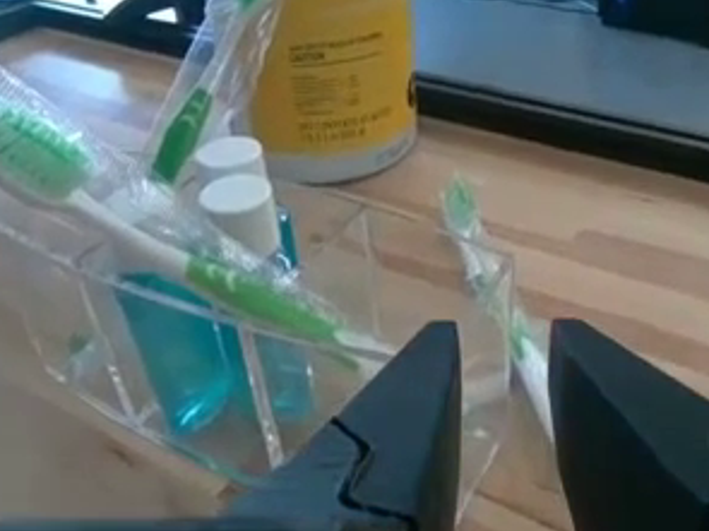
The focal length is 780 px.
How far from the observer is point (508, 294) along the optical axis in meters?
0.330

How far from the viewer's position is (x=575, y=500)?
0.092 meters

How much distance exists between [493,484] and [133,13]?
49.7 cm

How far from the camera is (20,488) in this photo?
282 millimetres

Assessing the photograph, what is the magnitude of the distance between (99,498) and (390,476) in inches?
9.28

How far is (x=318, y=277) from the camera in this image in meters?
0.361

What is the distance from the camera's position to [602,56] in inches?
99.34

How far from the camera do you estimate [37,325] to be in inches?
13.93

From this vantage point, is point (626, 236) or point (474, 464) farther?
point (626, 236)

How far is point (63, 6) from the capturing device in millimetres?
652

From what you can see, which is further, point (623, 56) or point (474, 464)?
point (623, 56)

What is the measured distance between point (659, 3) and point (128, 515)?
2802mm

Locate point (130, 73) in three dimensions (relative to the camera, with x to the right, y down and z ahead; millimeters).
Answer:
(-159, -139, 570)

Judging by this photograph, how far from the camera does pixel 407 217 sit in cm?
39.0

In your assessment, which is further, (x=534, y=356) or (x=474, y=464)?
(x=534, y=356)

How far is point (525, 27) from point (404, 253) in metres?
2.646

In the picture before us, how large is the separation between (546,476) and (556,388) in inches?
6.66

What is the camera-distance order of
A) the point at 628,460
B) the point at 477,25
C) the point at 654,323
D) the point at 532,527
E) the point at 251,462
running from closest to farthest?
the point at 628,460
the point at 532,527
the point at 251,462
the point at 654,323
the point at 477,25

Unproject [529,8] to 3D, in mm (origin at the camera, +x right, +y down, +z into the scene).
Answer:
(695, -1014, 2945)

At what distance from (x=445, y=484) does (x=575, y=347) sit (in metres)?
0.024

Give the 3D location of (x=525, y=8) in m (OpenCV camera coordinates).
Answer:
(0.676, -1.015, 2.948)

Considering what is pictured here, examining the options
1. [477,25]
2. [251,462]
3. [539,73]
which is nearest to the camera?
[251,462]

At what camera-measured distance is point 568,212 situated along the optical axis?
0.379 metres
